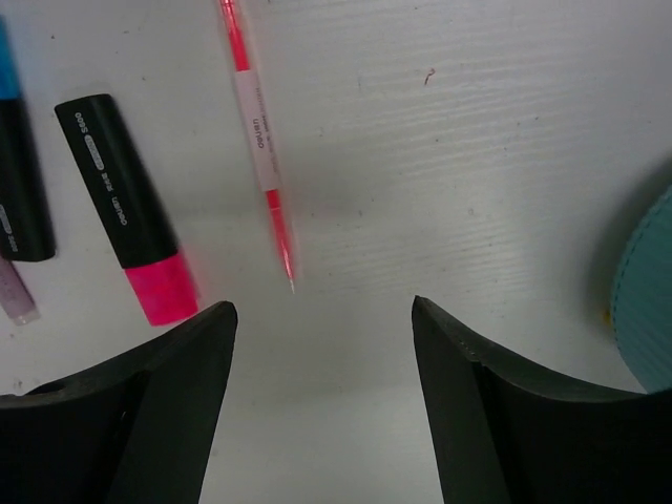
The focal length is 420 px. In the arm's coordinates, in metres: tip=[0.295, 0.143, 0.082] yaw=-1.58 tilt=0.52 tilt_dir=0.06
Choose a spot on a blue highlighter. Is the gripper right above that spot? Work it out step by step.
Blue highlighter: at (26, 235)
Going straight down, the gripper lands at: (331, 256)
Gap right in the picture ≈ -0.138 m
Gap up in the picture ≈ 0.015 m
Picture right, in the arm's axes = (cos(yaw), sin(yaw)) = (cos(-1.58), sin(-1.58)) = (-0.009, -1.000)
Picture up, in the arm's axes = (-sin(yaw), cos(yaw)) = (1.000, -0.009)
Move = gap right · picture right + gap up · picture up = -0.138 · (-0.009, -1.000) + 0.015 · (1.000, -0.009) = (0.016, 0.138) m
Target = tip + move = (0.295, 0.143) + (0.016, 0.138) = (0.311, 0.281) m
Length of the move = √(0.016² + 0.138²) = 0.139 m
Lined up (within 0.02 m)? 0.139 ≥ 0.02, so no
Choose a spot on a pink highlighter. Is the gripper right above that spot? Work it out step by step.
Pink highlighter: at (137, 225)
Going straight down, the gripper lands at: (331, 256)
Gap right in the picture ≈ -0.084 m
Gap up in the picture ≈ 0.020 m
Picture right, in the arm's axes = (cos(yaw), sin(yaw)) = (cos(-1.58), sin(-1.58)) = (-0.009, -1.000)
Picture up, in the arm's axes = (-sin(yaw), cos(yaw)) = (1.000, -0.009)
Move = gap right · picture right + gap up · picture up = -0.084 · (-0.009, -1.000) + 0.020 · (1.000, -0.009) = (0.021, 0.084) m
Target = tip + move = (0.295, 0.143) + (0.021, 0.084) = (0.316, 0.227) m
Length of the move = √(0.021² + 0.084²) = 0.087 m
Lined up (within 0.02 m)? 0.087 ≥ 0.02, so no
